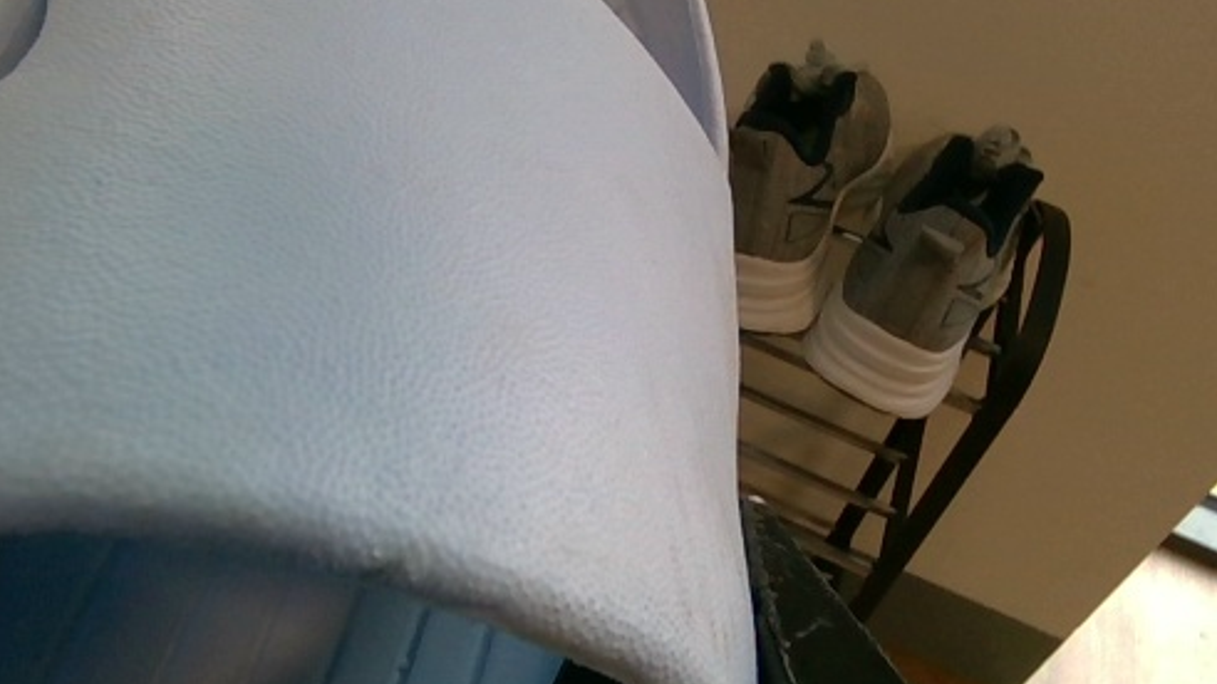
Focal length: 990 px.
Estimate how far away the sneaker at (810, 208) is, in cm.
56.5
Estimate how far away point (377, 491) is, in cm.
5.7
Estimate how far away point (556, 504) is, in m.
0.063
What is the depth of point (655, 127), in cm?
10.6
